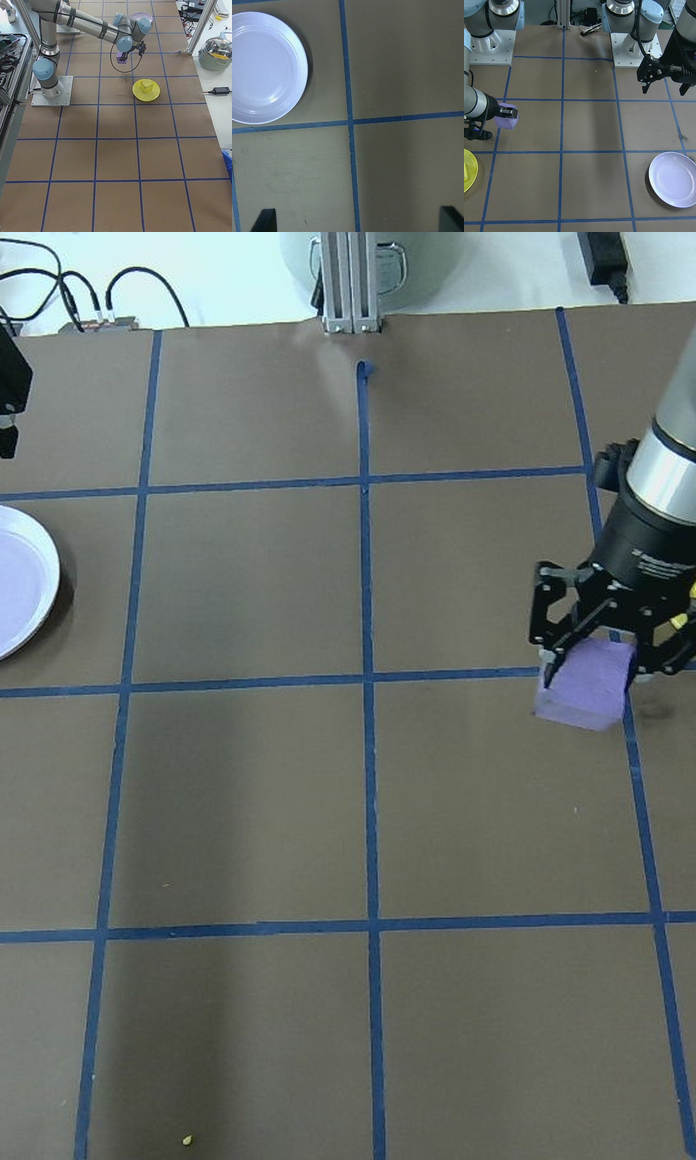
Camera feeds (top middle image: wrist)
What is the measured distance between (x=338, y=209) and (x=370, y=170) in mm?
101

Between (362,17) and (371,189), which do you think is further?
(371,189)

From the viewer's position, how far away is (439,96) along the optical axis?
0.506 meters

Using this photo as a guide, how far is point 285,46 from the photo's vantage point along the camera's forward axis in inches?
19.06

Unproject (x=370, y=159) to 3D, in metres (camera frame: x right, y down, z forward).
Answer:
(0.043, 0.083, 0.516)

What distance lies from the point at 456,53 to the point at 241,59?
1.306 feet

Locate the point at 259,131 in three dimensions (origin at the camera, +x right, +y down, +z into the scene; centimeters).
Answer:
(-16.9, 3.1, 50.6)

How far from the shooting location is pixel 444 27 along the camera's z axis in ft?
1.616

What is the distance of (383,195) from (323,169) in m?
0.128

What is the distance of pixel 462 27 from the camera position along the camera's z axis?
0.493m

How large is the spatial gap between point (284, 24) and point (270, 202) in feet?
1.118

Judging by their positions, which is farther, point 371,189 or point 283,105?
point 371,189

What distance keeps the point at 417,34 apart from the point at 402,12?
47 mm

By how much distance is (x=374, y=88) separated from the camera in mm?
502

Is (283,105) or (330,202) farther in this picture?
(330,202)

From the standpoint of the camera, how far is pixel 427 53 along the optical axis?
19.56 inches

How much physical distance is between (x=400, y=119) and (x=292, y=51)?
0.782 ft

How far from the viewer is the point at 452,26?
0.493 meters

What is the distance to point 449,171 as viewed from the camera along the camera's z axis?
20.55 inches

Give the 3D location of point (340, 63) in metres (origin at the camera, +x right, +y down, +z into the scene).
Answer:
(-0.014, -0.097, 0.495)

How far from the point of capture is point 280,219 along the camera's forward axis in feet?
1.723
